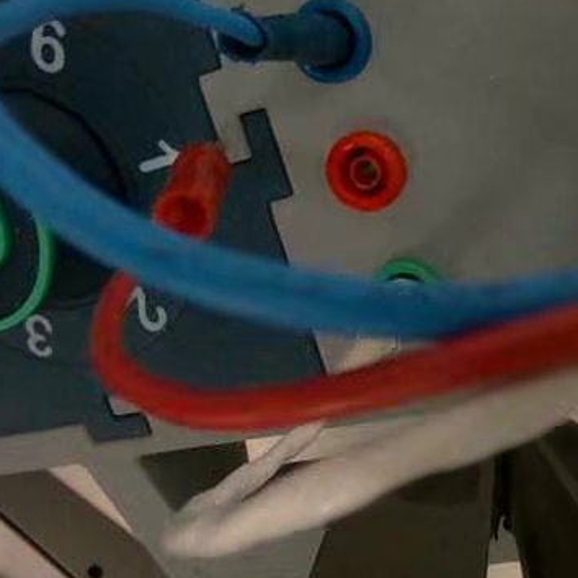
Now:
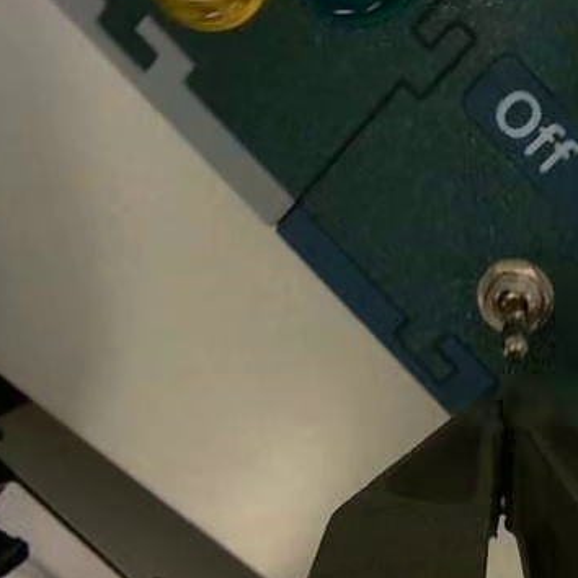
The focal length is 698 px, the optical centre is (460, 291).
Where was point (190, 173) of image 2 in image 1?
hidden
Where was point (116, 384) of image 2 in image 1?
hidden
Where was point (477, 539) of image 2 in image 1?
on the gripper
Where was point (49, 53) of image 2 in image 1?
out of view
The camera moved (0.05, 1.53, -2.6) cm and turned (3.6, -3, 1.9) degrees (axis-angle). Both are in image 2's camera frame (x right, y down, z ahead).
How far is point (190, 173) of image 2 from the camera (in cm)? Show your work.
Same point in image 1: hidden, so can't triangulate
Depth ≈ 25.7 cm
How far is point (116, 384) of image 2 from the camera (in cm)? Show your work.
Same point in image 1: hidden, so can't triangulate
Depth ≈ 29.5 cm
